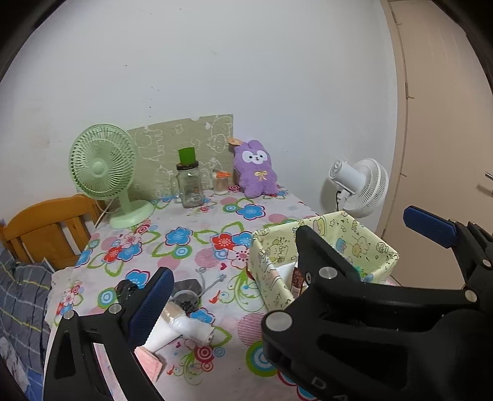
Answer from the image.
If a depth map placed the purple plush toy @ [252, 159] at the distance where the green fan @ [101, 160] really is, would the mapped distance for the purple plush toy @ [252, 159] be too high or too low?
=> too low
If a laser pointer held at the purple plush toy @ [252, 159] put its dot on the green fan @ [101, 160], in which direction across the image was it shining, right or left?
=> left
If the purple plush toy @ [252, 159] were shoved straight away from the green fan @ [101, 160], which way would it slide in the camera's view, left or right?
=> right
